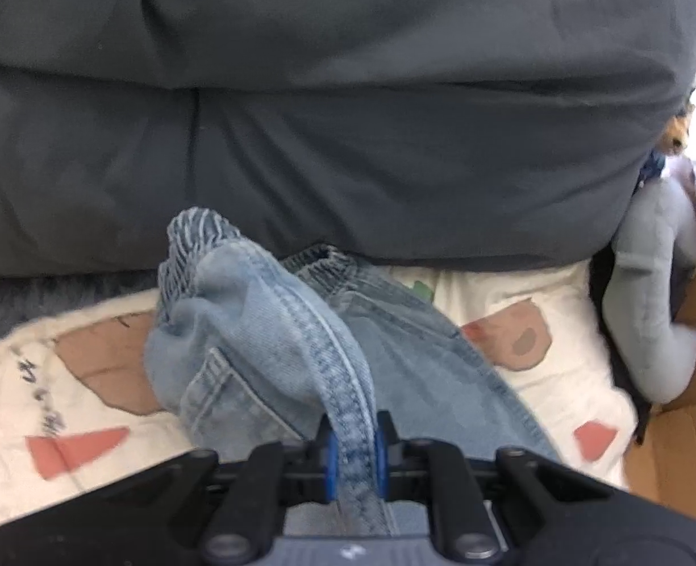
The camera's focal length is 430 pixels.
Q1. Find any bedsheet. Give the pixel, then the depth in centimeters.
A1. (554, 286), 45 centimetres

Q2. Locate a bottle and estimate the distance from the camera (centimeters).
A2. I'd need a view that shows the bottle, and this one doesn't.

